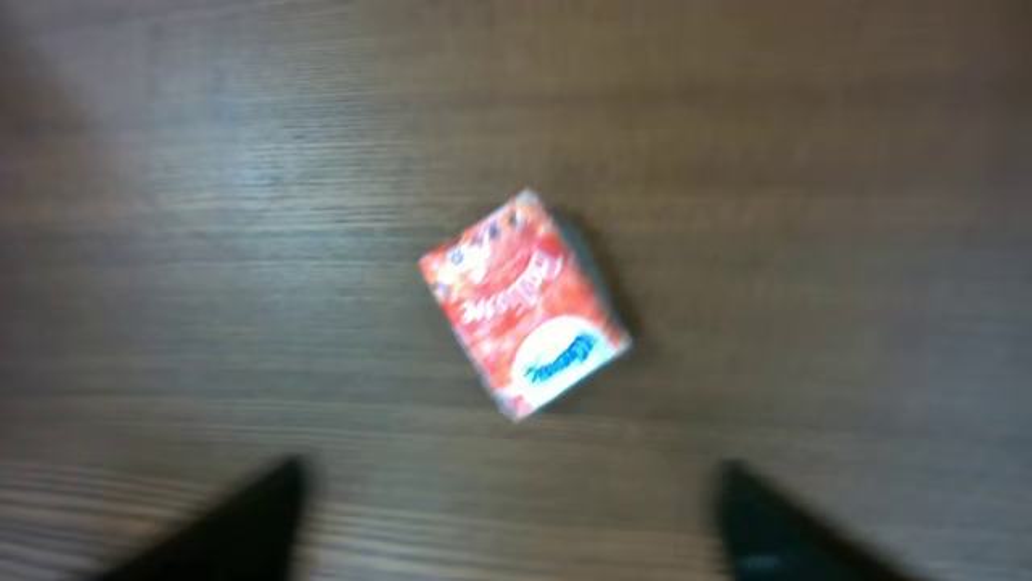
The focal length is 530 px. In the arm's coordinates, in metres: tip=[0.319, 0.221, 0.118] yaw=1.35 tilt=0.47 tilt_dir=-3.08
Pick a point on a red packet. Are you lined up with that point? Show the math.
Red packet: at (536, 325)
Going straight down, the gripper lands at: (550, 387)
Error right in the picture ≈ -0.005 m
Error up in the picture ≈ 0.023 m
Picture right, in the arm's axes = (cos(yaw), sin(yaw)) = (cos(1.35), sin(1.35)) = (0.219, 0.976)
Picture up, in the arm's axes = (-sin(yaw), cos(yaw)) = (-0.976, 0.219)
Move = error right · picture right + error up · picture up = -0.005 · (0.219, 0.976) + 0.023 · (-0.976, 0.219) = (-0.024, 0.000) m
Target = tip + move = (0.319, 0.221) + (-0.024, 0.000) = (0.295, 0.221) m
Distance to move = √((-0.024)² + 0.000²) = 0.024 m
Lined up (within 0.02 m)? 0.024 ≥ 0.02, so no
